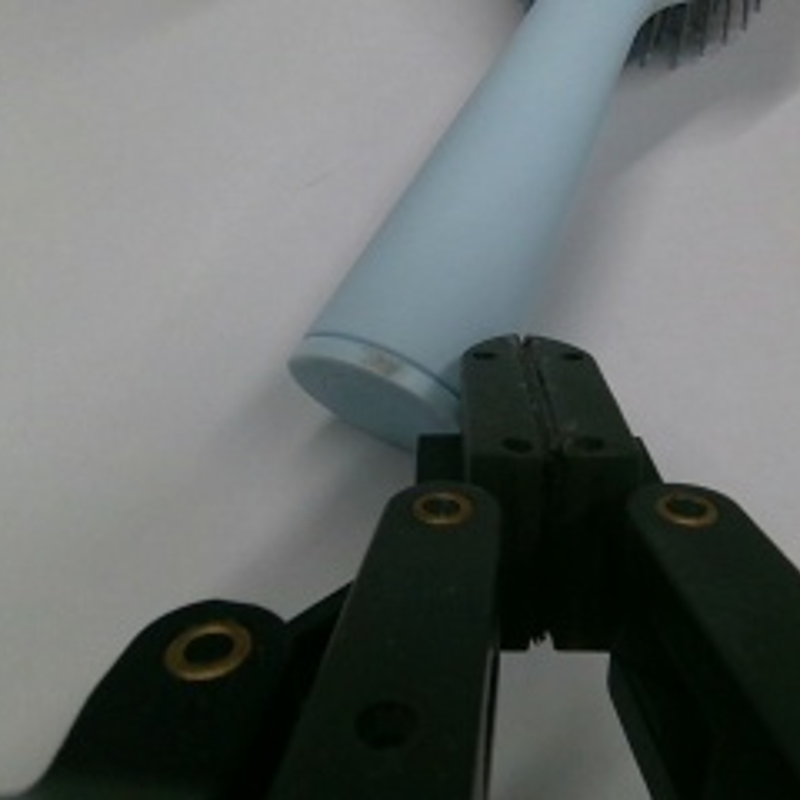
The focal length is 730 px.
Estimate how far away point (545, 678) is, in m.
0.11
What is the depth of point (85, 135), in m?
0.15
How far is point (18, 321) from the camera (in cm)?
12.8
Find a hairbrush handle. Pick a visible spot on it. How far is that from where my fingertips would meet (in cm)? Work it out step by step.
Where the fingertips would meet: at (537, 413), depth ≈ 11.2 cm
Hairbrush handle: at (485, 215), depth ≈ 10.2 cm
Forward = object depth - fingertip depth = 10.2 - 11.2 = -1.0 cm
Right of the fingertips ≈ -0.8 cm
Down from the fingertips ≈ -2.8 cm
Distance = √(forward² + right² + down²) = √((-1.0)² + (-0.8)² + (-2.8)²) = 3.1 cm
